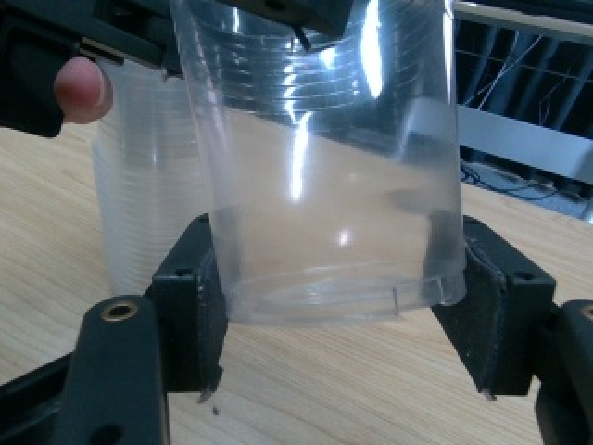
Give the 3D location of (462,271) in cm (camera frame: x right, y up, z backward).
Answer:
(3.3, -1.0, -8.1)

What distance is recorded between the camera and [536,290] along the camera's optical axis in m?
0.070

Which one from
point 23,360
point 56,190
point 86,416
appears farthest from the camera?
point 56,190

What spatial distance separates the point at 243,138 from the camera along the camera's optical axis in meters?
0.076

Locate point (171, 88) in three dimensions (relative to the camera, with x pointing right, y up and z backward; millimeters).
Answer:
(-53, 57, -171)

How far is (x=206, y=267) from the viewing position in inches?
3.01

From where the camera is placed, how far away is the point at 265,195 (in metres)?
0.075

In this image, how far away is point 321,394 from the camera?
20.8cm

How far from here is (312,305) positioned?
7.1 centimetres

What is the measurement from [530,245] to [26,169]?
44.9 centimetres

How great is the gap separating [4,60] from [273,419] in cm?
17.7

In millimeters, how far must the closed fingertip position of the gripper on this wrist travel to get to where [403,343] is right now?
159

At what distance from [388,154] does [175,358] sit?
0.054 metres

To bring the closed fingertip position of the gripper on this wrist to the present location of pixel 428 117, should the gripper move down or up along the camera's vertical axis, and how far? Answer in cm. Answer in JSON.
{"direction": "up", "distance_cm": 2.7}

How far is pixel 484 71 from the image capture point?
169.5 centimetres

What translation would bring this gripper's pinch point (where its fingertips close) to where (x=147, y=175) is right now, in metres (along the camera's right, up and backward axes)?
(-0.077, 0.028, -0.075)

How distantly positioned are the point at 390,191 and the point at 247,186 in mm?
27

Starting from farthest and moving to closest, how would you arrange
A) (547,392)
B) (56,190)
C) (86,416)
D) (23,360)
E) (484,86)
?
(484,86) → (56,190) → (23,360) → (547,392) → (86,416)

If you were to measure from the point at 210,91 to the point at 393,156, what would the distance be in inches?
1.46

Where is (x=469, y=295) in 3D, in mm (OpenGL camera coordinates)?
(35, -15, -81)

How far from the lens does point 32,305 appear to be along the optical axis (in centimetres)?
22.7

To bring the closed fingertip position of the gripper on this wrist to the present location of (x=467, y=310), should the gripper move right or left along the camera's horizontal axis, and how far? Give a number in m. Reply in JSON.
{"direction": "right", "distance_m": 0.027}

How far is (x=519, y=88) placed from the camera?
67.18 inches

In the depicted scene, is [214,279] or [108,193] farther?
[108,193]

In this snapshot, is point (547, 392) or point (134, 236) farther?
point (134, 236)

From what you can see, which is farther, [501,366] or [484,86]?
[484,86]

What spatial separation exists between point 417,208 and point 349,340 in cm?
18.0
